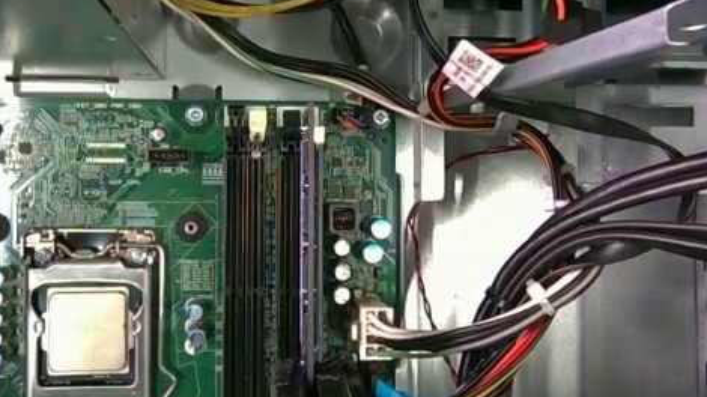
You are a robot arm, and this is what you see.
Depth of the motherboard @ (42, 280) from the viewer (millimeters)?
222 millimeters from the camera.

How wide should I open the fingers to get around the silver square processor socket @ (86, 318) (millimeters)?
Somewhere near 31 millimeters.

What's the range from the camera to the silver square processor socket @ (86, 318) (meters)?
Somewhere near 0.222 meters.

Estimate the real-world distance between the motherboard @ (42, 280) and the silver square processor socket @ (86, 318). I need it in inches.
They're about 0.8 inches apart.

